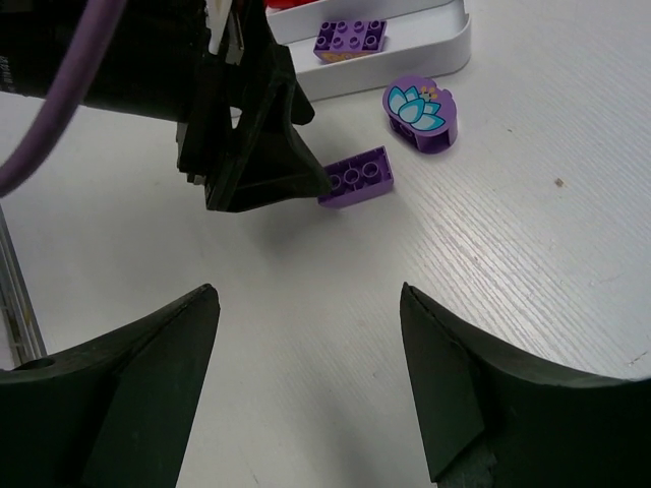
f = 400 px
Judging by eye, the round purple lego at pixel [421, 111] is 12.0 inches from the camera.
For the round purple lego at pixel [421, 111], the width is 1.9 inches.
The purple brick at pixel [362, 177] sits 12.9 inches from the camera.
At its longest, the round purple lego at pixel [421, 111] measures roughly 2.7 inches.
